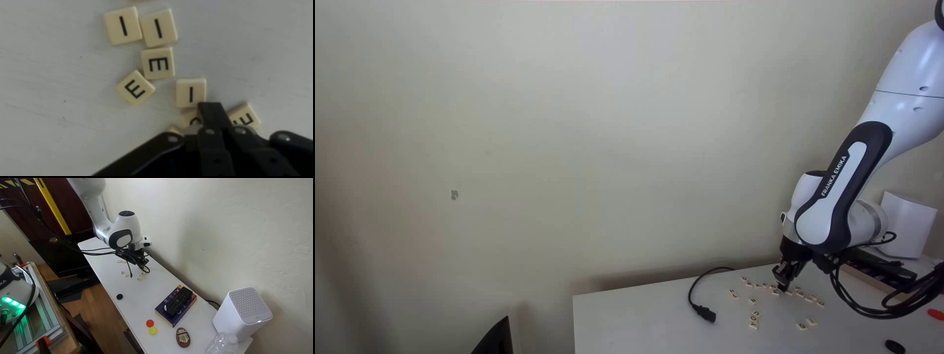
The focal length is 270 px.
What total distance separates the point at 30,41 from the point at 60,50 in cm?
1.8

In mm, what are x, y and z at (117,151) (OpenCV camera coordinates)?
(-27, 45, 190)

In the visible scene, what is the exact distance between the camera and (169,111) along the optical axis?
0.174m

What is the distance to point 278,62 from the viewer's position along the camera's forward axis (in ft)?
0.517

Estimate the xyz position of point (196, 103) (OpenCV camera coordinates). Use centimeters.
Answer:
(2.5, 1.0, 16.8)

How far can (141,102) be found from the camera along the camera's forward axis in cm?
17.0

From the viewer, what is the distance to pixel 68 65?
163mm

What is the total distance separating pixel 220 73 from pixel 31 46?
11.4cm

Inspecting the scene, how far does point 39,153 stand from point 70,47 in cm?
8.6

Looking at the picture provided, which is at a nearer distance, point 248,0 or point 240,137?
point 240,137

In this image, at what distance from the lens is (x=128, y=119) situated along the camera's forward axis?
0.178m

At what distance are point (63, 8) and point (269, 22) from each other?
115 millimetres

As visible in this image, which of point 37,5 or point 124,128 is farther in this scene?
point 124,128

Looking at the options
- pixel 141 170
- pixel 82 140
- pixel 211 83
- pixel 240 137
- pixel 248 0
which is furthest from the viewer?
pixel 82 140

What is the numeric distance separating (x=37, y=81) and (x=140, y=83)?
0.065 metres

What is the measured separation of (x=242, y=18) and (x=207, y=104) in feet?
0.176

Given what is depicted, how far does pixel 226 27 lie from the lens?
0.150 metres

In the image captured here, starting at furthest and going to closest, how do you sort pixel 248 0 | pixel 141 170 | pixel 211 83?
pixel 211 83 > pixel 248 0 > pixel 141 170

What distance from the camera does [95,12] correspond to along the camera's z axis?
0.149m

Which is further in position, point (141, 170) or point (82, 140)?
point (82, 140)

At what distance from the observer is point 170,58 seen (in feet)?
0.506

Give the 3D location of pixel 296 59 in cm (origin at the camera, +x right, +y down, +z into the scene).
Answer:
(8.4, -1.7, 15.7)

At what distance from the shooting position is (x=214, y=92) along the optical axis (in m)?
0.167
